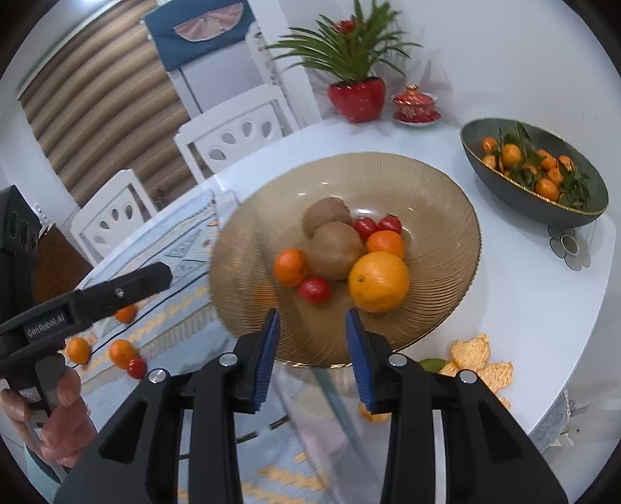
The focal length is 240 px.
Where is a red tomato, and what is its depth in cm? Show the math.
Location: (313, 289)
Endpoints: (301, 283), (329, 297)
Apparent size = sqrt((329 - 301)**2 + (297 - 283)**2) = 31 px
Actual size ~ 3.2 cm
Depth = focal length * actual size / apparent size = 240 * 3.2 / 31 = 24.8 cm
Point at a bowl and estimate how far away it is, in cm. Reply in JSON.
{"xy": [496, 186], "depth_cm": 21.8}
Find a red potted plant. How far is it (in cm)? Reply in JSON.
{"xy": [359, 97], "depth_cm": 48.5}
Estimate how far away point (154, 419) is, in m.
0.04
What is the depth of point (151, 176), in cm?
150.4
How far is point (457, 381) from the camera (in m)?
0.06
